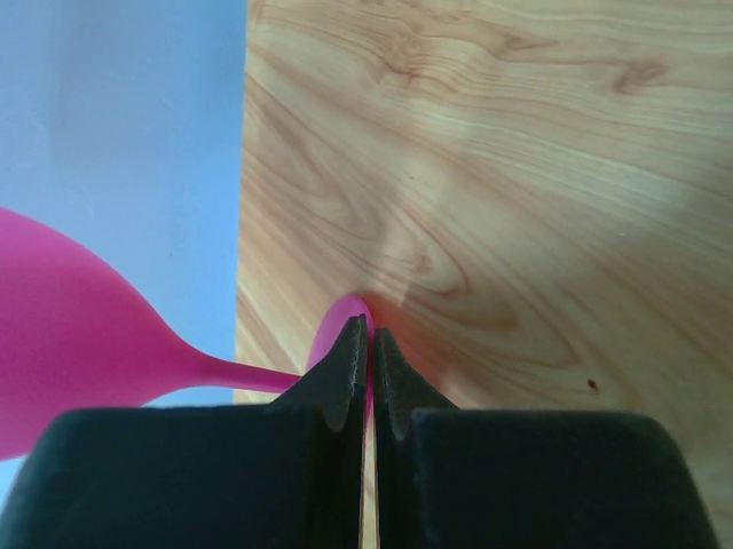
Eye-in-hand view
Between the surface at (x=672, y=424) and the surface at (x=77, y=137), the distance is 28.9 cm.
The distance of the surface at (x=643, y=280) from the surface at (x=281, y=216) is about 16.3 cm.
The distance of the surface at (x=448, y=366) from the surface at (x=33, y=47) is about 24.1 cm.
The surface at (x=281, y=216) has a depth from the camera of 21.7 cm.
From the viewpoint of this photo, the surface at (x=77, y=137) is 24.0 cm away.
